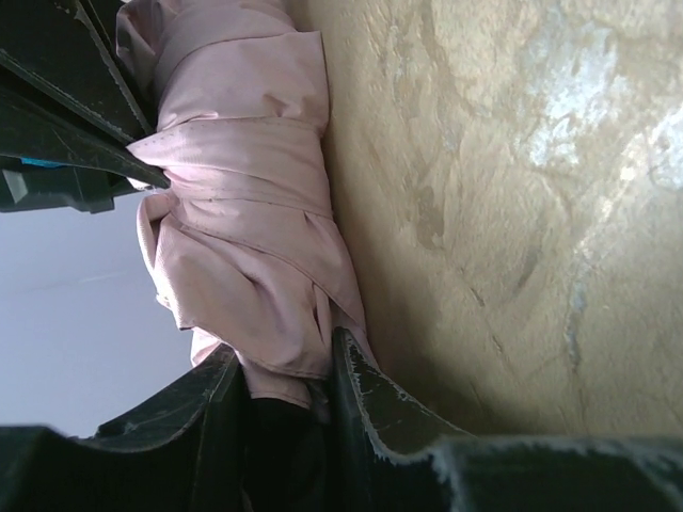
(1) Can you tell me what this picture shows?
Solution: It shows a close-up of crumpled pink fabric against a mottled tan surface, with dark gripper parts at the edges of the view.
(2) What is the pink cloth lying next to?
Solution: The pink cloth is next to a tan, mottled surface with pale worn patches.
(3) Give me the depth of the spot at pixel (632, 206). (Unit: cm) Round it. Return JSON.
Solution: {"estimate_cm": 7}
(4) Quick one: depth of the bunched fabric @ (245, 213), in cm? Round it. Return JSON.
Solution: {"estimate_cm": 14}
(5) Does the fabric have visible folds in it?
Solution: Yes, the fabric is clearly folded and creased.
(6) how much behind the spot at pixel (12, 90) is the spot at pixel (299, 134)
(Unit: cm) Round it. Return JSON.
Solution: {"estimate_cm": 3}
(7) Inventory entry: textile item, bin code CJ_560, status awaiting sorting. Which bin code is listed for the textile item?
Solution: CJ_560
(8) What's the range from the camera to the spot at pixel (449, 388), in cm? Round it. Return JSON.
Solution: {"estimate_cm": 12}
